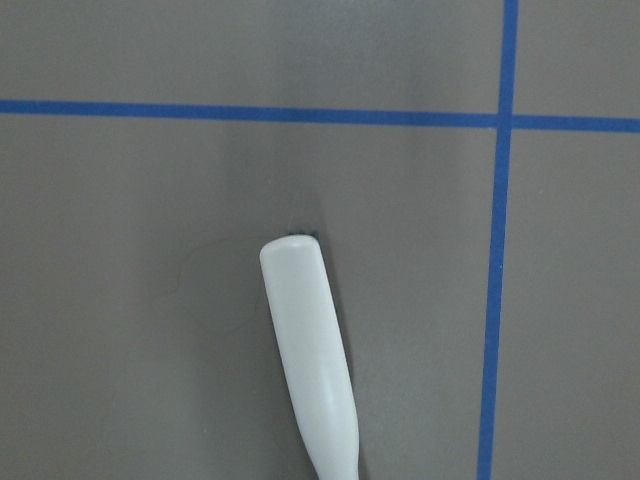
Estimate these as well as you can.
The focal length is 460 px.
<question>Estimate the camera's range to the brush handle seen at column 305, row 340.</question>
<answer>28.6 cm.</answer>
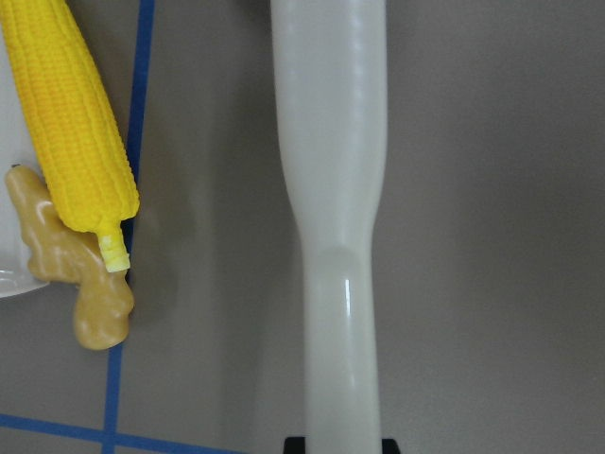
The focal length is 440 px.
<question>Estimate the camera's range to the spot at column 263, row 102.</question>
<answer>29.1 cm.</answer>
